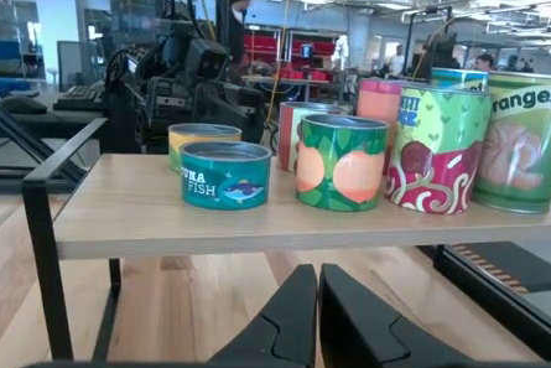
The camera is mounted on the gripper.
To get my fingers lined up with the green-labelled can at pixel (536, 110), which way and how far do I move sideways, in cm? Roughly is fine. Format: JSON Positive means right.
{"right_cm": 18}
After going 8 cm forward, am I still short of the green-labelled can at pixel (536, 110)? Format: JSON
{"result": true}
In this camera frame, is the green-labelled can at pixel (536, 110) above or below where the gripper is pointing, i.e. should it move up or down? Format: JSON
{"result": "up"}
